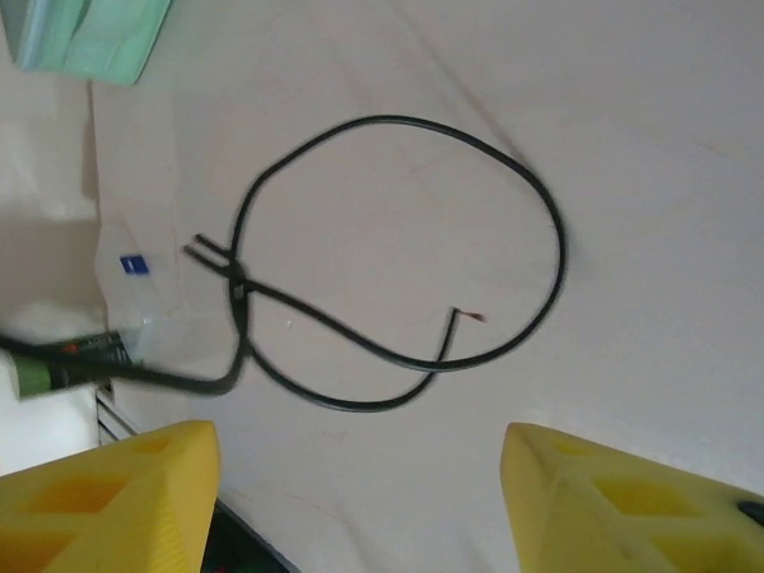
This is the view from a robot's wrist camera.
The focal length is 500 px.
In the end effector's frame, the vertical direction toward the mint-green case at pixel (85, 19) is up.
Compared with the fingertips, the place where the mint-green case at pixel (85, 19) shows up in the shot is higher.
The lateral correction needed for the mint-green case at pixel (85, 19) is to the left.
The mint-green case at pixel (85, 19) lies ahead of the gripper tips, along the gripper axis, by 13 in.
